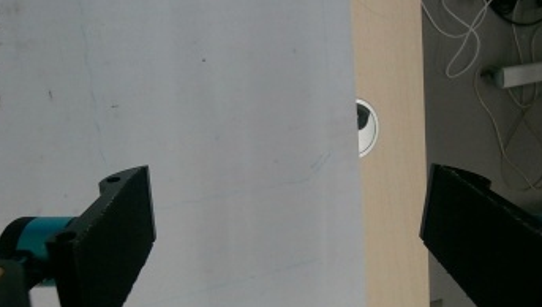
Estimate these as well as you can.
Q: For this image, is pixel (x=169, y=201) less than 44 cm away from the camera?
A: Yes
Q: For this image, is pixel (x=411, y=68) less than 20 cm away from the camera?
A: No
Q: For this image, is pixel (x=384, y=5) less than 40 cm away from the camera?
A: Yes
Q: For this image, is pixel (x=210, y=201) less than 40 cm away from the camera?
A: Yes
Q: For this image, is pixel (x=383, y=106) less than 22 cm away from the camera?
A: No
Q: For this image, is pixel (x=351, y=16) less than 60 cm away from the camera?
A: Yes
